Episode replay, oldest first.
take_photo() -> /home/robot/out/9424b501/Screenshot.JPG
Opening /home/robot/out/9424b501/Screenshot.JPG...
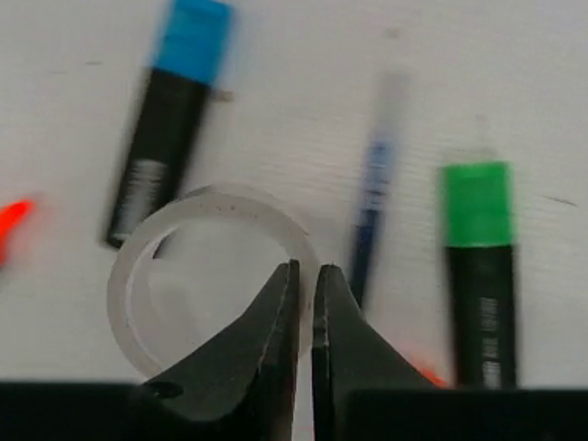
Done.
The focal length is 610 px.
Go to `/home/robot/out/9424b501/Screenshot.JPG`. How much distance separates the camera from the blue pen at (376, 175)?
9.6in

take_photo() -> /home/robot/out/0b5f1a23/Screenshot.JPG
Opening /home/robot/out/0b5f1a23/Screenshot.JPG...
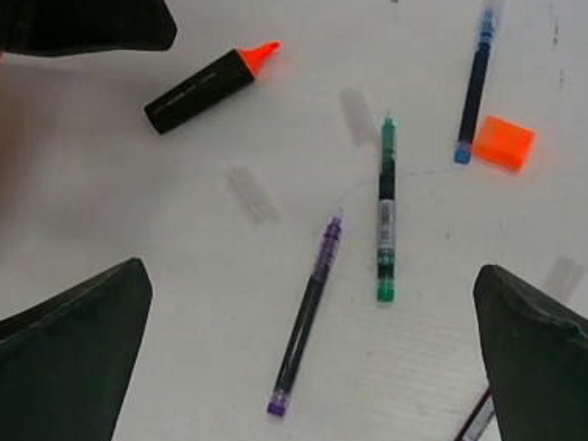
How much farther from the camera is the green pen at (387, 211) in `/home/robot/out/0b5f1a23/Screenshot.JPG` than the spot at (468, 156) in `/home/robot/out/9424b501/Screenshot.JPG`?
4.3in

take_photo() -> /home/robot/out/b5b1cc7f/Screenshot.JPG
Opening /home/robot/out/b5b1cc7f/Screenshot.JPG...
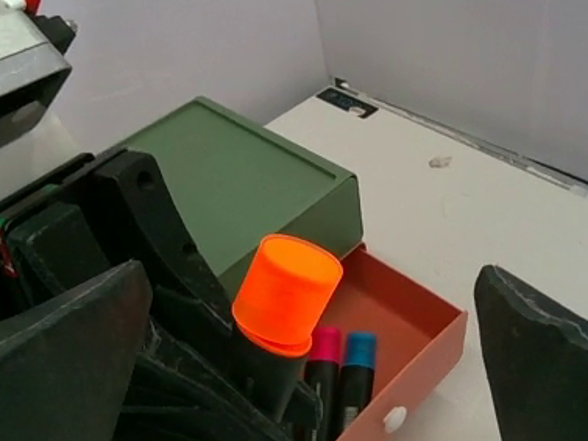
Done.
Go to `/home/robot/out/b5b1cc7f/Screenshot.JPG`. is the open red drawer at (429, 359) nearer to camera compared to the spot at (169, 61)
yes

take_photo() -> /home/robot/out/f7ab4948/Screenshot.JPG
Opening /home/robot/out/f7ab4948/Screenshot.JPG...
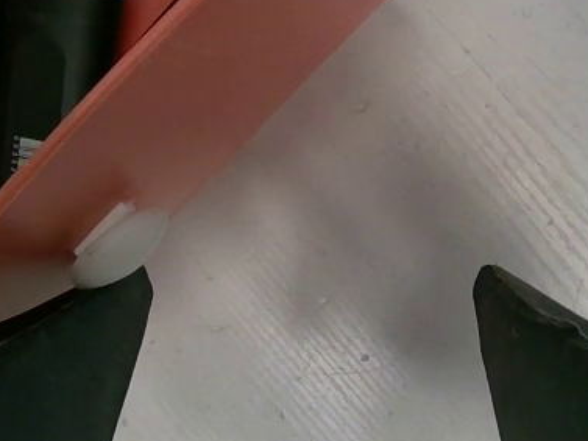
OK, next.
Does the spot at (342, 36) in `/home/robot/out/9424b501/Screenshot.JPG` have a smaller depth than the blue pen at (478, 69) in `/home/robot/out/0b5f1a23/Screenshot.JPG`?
yes

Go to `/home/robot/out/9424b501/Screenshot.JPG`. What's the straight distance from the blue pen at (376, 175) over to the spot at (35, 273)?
5.7in

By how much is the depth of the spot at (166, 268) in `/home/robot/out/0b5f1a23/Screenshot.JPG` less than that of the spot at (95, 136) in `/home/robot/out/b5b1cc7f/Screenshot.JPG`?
17.2in

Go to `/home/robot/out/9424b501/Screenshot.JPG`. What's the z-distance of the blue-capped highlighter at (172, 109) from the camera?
9.4in

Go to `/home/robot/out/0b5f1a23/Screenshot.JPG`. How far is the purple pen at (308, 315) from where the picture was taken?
13.4in

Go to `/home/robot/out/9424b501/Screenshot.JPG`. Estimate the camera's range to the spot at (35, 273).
10.1in

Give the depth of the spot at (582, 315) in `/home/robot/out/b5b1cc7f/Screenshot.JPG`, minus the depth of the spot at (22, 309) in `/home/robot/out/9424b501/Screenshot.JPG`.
13.0in

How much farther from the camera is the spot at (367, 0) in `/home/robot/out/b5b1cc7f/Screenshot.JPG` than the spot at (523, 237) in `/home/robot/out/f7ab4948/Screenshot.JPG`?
25.7in

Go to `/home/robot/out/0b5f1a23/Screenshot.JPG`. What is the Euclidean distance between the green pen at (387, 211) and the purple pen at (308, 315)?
3.0in

